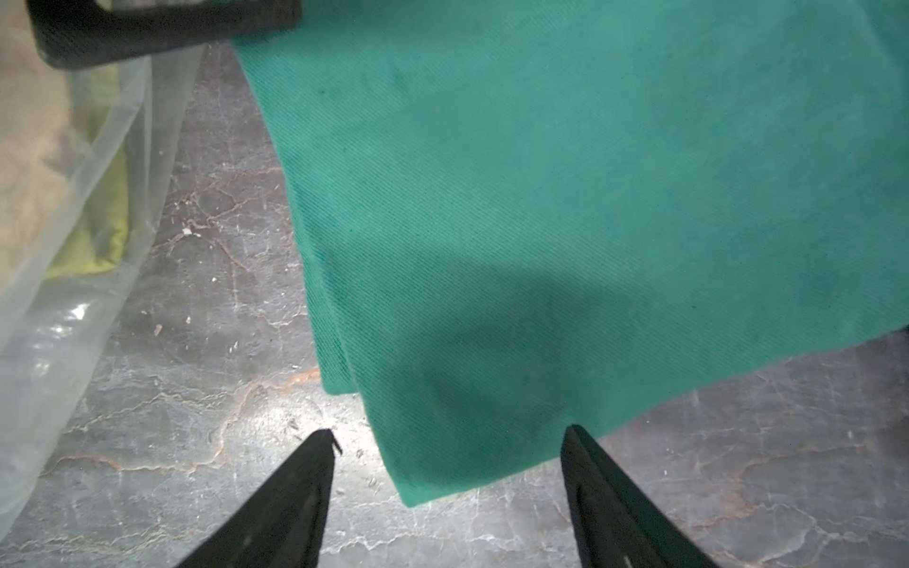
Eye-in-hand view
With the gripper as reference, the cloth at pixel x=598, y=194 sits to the right.
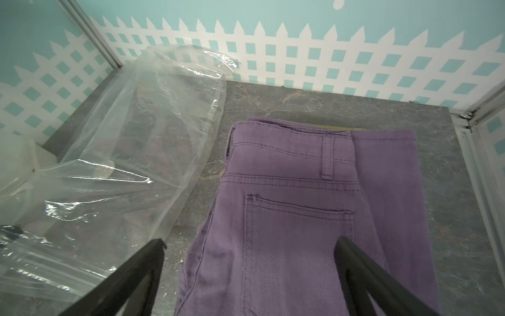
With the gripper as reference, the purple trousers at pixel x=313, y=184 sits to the right.
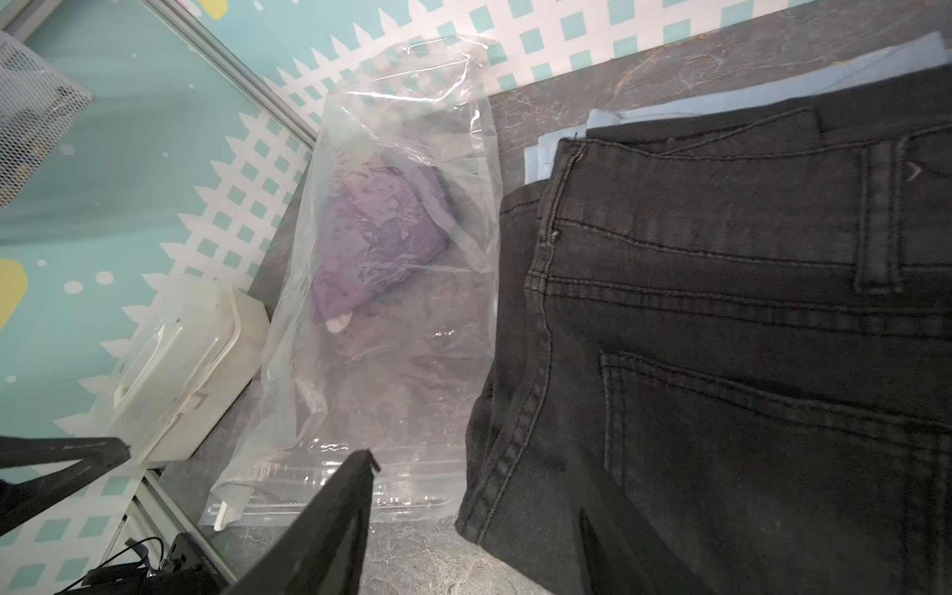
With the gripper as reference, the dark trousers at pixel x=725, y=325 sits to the right.
